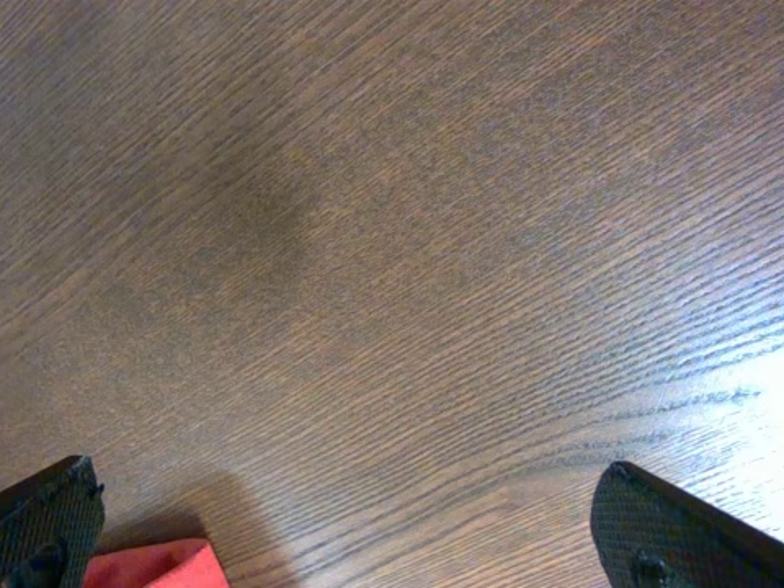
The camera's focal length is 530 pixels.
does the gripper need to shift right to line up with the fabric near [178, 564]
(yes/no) no
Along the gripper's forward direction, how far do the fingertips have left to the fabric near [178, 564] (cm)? 9.2 cm
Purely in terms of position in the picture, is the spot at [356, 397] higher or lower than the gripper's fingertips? higher
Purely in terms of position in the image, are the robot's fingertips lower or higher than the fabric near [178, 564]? higher
